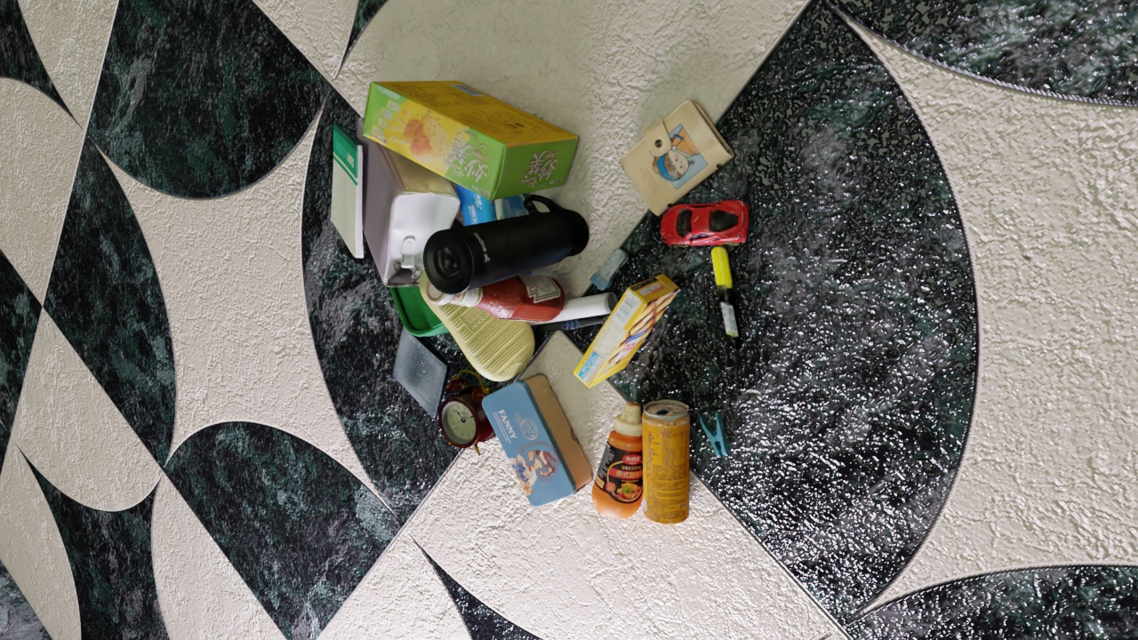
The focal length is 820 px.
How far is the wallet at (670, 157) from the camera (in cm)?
92.1
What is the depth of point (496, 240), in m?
0.90
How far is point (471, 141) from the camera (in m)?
0.95
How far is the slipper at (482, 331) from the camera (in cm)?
106.5
